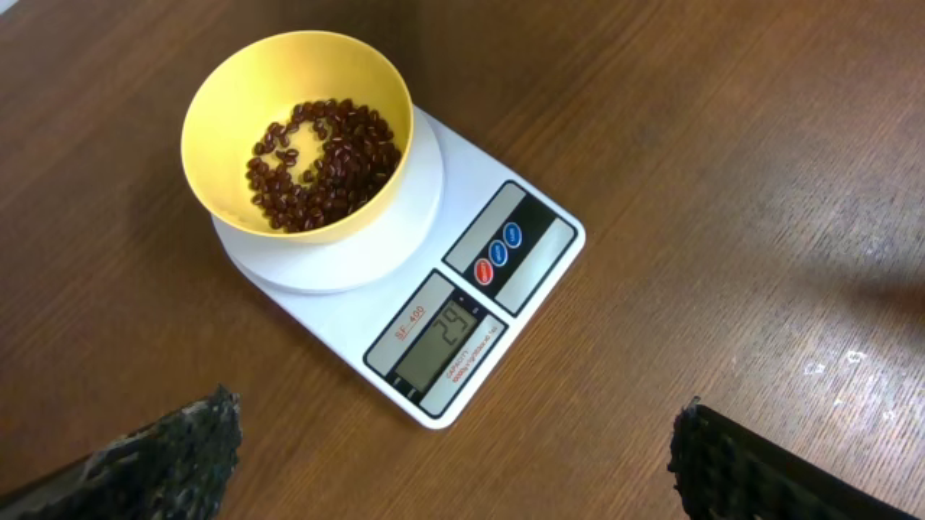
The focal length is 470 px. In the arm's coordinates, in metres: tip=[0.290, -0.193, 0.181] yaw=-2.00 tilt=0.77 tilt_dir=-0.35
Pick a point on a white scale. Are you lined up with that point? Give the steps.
White scale: at (415, 295)
Where the gripper would land if lowered straight down: (484, 416)
Error right in the image: about -0.039 m
Error up in the image: about 0.068 m
Image right, in the arm's axes = (cos(yaw), sin(yaw)) = (cos(-2.00), sin(-2.00)) = (-0.416, -0.909)
Image up, in the arm's axes = (-sin(yaw), cos(yaw)) = (0.909, -0.416)
Move = error right * image right + error up * image up = -0.039 * (-0.416, -0.909) + 0.068 * (0.909, -0.416) = (0.078, 0.007) m
Goal = tip + move = (0.290, -0.193) + (0.078, 0.007) = (0.368, -0.186) m
Distance to move = sqrt(0.078^2 + 0.007^2) = 0.078 m
Lined up (within 0.02 m)? 0.078 >= 0.02, so no
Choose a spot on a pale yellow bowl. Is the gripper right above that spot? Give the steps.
Pale yellow bowl: at (307, 65)
Where the gripper would land if lowered straight down: (484, 416)
Error right in the image: about -0.099 m
Error up in the image: about 0.191 m
Image right, in the arm's axes = (cos(yaw), sin(yaw)) = (cos(-2.00), sin(-2.00)) = (-0.416, -0.909)
Image up, in the arm's axes = (-sin(yaw), cos(yaw)) = (0.909, -0.416)
Move = error right * image right + error up * image up = -0.099 * (-0.416, -0.909) + 0.191 * (0.909, -0.416) = (0.215, 0.011) m
Goal = tip + move = (0.290, -0.193) + (0.215, 0.011) = (0.505, -0.182) m
Distance to move = sqrt(0.215^2 + 0.011^2) = 0.215 m
Lined up (within 0.02 m)? 0.215 >= 0.02, so no
